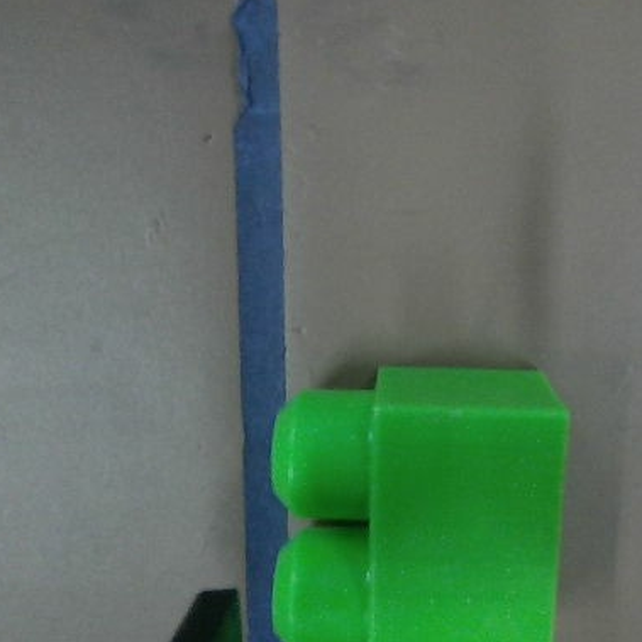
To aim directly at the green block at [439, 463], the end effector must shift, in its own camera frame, up.
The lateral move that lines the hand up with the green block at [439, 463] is 8 millimetres left.
